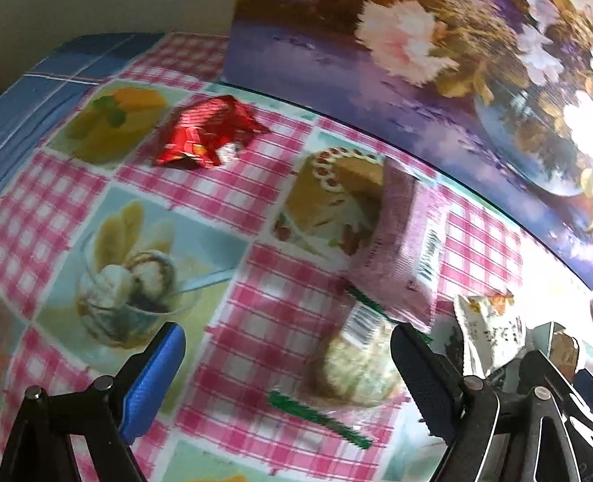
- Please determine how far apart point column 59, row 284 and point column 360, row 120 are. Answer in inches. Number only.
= 10.8
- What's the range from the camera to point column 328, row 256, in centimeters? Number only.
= 17.5
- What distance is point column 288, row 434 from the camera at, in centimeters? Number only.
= 12.4
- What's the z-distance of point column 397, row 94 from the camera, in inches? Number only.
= 8.0
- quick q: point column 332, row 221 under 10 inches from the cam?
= yep
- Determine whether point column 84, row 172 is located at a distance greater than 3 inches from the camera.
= yep
